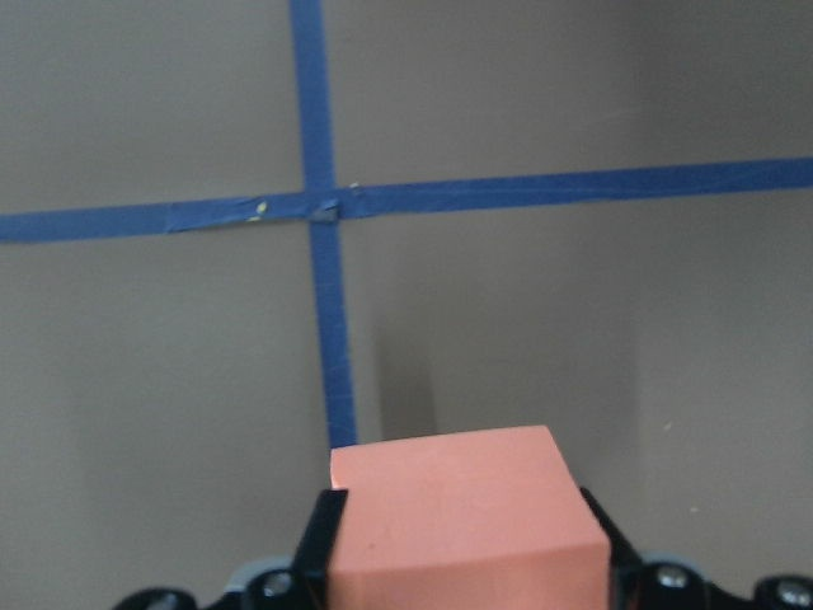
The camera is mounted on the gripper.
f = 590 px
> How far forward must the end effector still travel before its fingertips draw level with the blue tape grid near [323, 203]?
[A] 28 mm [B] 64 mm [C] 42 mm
C
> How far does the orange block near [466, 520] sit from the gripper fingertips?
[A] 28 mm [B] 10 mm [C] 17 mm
A
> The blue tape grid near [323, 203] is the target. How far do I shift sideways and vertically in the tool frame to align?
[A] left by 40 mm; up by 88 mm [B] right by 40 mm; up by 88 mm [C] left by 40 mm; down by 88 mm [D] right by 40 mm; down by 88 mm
A
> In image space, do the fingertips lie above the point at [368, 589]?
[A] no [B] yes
B
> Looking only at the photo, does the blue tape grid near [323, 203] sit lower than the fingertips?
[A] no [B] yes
A
